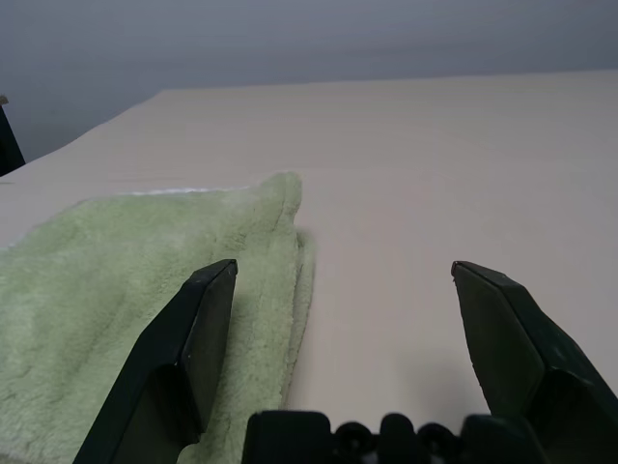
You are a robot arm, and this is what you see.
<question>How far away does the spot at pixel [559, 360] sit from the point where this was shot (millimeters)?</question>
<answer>73 mm</answer>
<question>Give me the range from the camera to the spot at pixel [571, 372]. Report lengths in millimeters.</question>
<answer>70 mm</answer>
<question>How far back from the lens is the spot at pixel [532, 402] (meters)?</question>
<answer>0.075 m</answer>
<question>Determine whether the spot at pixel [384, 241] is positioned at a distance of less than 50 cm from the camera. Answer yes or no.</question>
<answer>yes</answer>
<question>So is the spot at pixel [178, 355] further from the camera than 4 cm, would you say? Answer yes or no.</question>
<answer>yes</answer>
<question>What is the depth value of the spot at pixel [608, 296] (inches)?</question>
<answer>7.3 in</answer>
